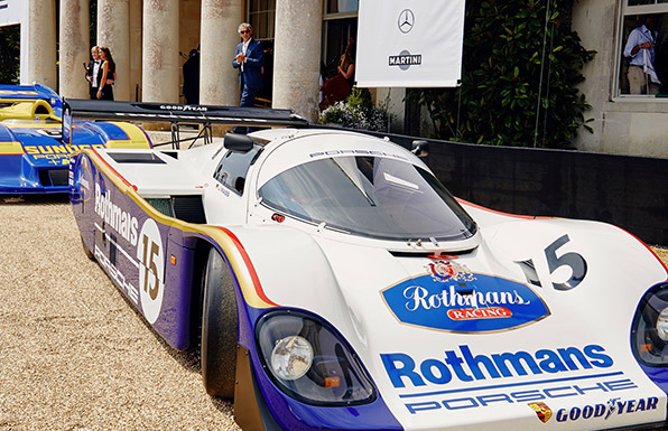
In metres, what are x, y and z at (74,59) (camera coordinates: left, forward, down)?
(5.63, 16.12, -3.38)

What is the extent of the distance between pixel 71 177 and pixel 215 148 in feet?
6.08

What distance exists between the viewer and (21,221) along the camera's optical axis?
273 inches

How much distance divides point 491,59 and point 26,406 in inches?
286

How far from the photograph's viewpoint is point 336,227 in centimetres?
338

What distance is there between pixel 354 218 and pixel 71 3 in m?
14.6

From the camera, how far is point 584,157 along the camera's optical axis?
646cm

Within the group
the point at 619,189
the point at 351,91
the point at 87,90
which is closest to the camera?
the point at 619,189

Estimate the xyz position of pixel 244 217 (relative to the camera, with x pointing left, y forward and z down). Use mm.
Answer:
(447, 3783, 12)

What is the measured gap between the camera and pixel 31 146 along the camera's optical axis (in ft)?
26.3

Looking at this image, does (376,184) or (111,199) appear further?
(111,199)

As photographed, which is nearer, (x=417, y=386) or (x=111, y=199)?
(x=417, y=386)

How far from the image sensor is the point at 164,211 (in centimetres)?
436

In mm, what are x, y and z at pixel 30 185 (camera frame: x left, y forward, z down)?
(3217, 7840, -321)

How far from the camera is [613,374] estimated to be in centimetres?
296

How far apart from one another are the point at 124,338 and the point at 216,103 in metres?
8.26

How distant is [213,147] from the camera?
4860mm

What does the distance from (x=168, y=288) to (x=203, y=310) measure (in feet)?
1.66

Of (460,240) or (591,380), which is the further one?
(460,240)

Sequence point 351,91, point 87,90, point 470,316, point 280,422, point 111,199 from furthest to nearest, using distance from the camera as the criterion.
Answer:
1. point 87,90
2. point 351,91
3. point 111,199
4. point 470,316
5. point 280,422

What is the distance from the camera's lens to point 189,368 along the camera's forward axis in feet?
11.4

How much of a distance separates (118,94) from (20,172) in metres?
7.42

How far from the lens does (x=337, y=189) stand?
3581 mm
